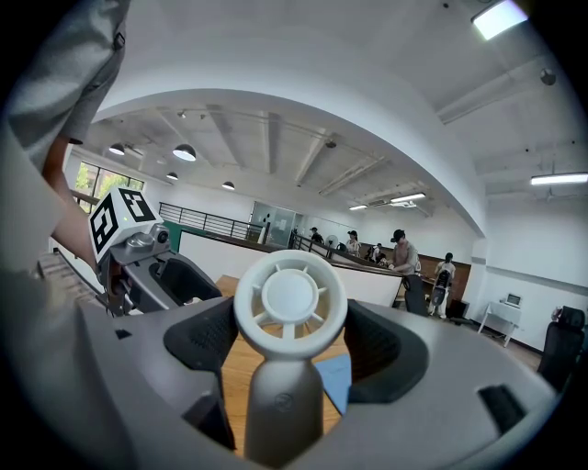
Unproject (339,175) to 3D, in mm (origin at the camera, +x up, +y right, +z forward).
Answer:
(2150, 1705, 4946)

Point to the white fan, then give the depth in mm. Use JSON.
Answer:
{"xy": [289, 299], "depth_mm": 73}

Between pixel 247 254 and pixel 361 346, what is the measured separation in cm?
86.9

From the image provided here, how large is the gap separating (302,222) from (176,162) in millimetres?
7064

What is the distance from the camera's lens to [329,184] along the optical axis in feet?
18.805

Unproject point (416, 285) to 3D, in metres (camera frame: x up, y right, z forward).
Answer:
(-0.509, 1.170, 1.033)

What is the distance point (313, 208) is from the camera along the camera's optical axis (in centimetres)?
641.8

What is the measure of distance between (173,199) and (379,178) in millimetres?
8811

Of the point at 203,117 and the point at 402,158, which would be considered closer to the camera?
the point at 402,158

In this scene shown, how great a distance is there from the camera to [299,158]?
4637 mm

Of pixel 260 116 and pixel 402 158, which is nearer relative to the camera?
pixel 402 158

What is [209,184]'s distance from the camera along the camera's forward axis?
5671 millimetres

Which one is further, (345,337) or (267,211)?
(267,211)

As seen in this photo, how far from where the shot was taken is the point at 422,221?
3.971 metres

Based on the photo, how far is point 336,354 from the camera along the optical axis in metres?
0.400

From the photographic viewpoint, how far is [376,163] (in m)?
3.177

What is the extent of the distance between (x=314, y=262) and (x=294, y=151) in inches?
198.31

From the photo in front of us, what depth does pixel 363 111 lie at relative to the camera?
97.8cm
